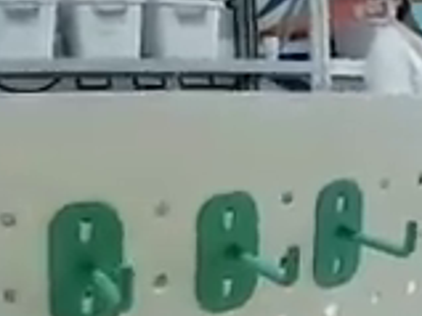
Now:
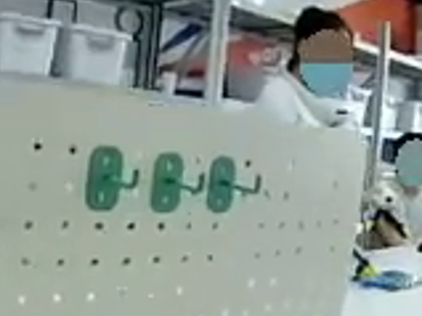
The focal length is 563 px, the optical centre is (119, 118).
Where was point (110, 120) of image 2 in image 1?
[80, 160]
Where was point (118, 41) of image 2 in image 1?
[210, 10]
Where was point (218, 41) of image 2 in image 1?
out of view
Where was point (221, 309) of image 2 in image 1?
out of view
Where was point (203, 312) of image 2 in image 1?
out of view
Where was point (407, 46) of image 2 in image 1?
out of view
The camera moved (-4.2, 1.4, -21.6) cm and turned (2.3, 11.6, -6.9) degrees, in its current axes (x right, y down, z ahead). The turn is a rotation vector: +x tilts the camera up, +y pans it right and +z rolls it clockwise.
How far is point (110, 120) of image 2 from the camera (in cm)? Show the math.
In image 1: (80, 160)
Lens distortion: small
Corrected for the turn = (80, 160) rotated by (-2.3, -11.6, 6.9) degrees = (-44, 173)
Shift in x = -44 - 110 = -154 px
Pixels from centre = -44 - 119 = -163 px
Depth = (focal length * move right - pixels from centre * move ahead) / shift = (563 * (-4.2) - (-163) * (-21.6)) / (-154) = (-2364.6 - 3520.8) / (-154) = -5885.4 / (-154) = 38.2 cm
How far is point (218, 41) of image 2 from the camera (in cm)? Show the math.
In image 1: out of view, so can't triangulate
Estimated depth ~ 268.5 cm
